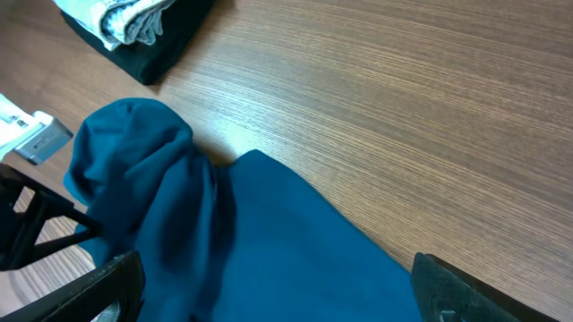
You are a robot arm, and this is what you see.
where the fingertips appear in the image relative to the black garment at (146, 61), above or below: below
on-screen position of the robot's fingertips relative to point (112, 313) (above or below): above
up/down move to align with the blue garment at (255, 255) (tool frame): 5.6 inches down
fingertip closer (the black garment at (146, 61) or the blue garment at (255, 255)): blue garment
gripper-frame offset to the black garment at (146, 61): 7.5 inches left / 1.2 inches up / 13.5 inches forward
